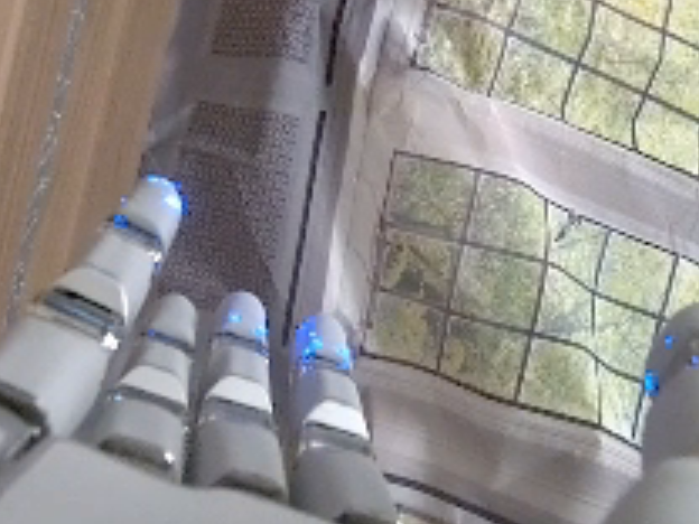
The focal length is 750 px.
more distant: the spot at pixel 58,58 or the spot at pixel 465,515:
spot at pixel 465,515
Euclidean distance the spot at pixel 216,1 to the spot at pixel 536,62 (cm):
28
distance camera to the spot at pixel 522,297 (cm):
61
